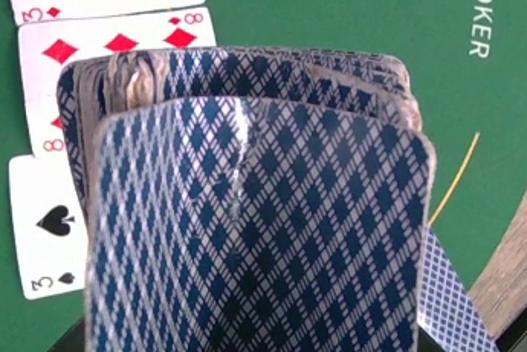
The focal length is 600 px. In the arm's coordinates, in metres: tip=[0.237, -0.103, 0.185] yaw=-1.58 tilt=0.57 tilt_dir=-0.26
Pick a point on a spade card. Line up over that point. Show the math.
Spade card: at (48, 221)
Spot straight below the gripper: (243, 323)
Offset right in the image ≈ -0.058 m
Offset up in the image ≈ 0.004 m
Image right, in the arm's axes = (cos(yaw), sin(yaw)) = (cos(-1.58), sin(-1.58)) = (-0.009, -1.000)
Image up, in the arm's axes = (-sin(yaw), cos(yaw)) = (1.000, -0.009)
Move = offset right * image right + offset up * image up = -0.058 * (-0.009, -1.000) + 0.004 * (1.000, -0.009) = (0.005, 0.058) m
Target = tip + move = (0.237, -0.103) + (0.005, 0.058) = (0.242, -0.045) m
Length of the move = sqrt(0.005^2 + 0.058^2) = 0.058 m
Lined up before the move (within 0.02 m)? 0.058 >= 0.02, so no
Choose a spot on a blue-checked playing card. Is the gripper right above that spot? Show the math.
Blue-checked playing card: at (258, 237)
Spot straight below the gripper: (243, 323)
Offset right in the image ≈ -0.003 m
Offset up in the image ≈ 0.016 m
Image right, in the arm's axes = (cos(yaw), sin(yaw)) = (cos(-1.58), sin(-1.58)) = (-0.009, -1.000)
Image up, in the arm's axes = (-sin(yaw), cos(yaw)) = (1.000, -0.009)
Move = offset right * image right + offset up * image up = -0.003 * (-0.009, -1.000) + 0.016 * (1.000, -0.009) = (0.016, 0.003) m
Target = tip + move = (0.237, -0.103) + (0.016, 0.003) = (0.253, -0.100) m
Length of the move = sqrt(0.016^2 + 0.003^2) = 0.016 m
Lined up (within 0.02 m)? 0.016 < 0.02, so yes
